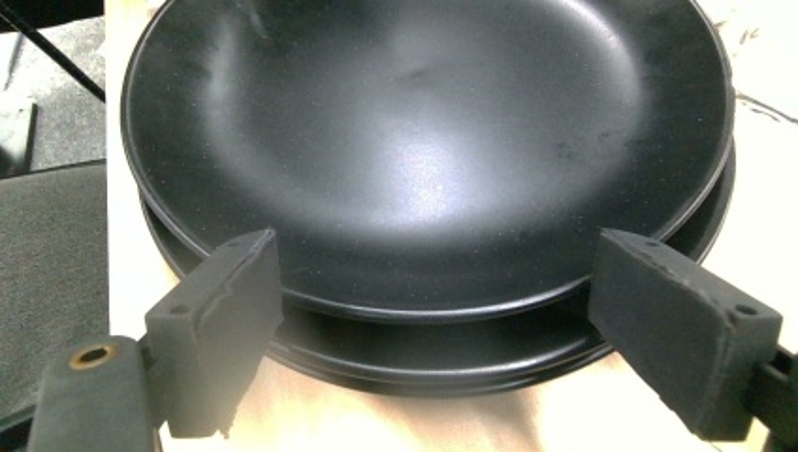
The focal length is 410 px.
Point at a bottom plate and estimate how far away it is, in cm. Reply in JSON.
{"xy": [450, 360], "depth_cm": 10.6}
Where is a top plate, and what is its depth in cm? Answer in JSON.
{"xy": [435, 134], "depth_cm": 16.9}
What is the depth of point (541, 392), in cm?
13.2
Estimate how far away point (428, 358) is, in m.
0.102
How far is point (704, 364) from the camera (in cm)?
6.4
